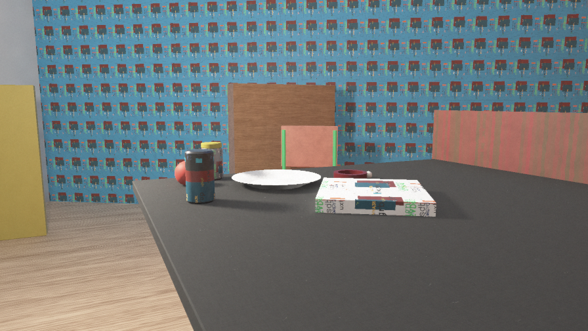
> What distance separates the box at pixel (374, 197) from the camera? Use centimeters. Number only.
90.1
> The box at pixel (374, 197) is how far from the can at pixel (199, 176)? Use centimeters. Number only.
39.4
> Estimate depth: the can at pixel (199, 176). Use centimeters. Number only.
95.3
